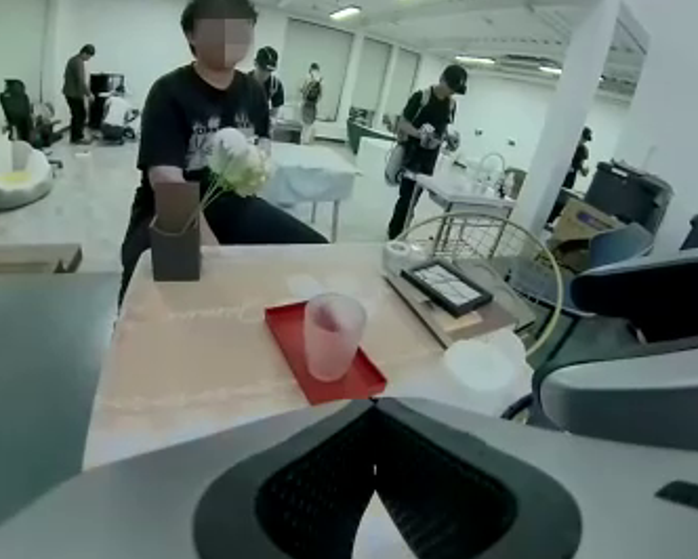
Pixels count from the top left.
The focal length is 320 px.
Input: Work out how far the point at [91, 265] is from the camera's viewpoint.
A. 1.74 m
B. 3.31 m
Output: A.
Input: What is the distance between the cup at [331, 335] and the point at [505, 55], measured point to point?
A. 9.70 m
B. 26.27 m
C. 15.96 m
D. 5.89 m
Output: D.
Input: Find the distance between the cup at [331, 335] and the camera.
A. 0.36 m
B. 0.17 m
Output: A.
Input: Judging from the image, how far is the point at [249, 80] from the point at [154, 410]?
A. 0.57 m
B. 1.92 m
C. 1.04 m
D. 0.31 m
Output: C.
Input: camera to the point at [158, 236] distance pls
A. 0.12 m
B. 0.96 m
C. 0.24 m
D. 0.48 m
Output: D.
Input: Do you think the point at [249, 80] or the point at [505, 55] is closer to the camera?
A. the point at [505, 55]
B. the point at [249, 80]
Output: B.
Input: dist the point at [158, 236] to the point at [280, 156]?
A. 3.78 m
B. 0.84 m
C. 8.03 m
D. 1.78 m
Output: D.
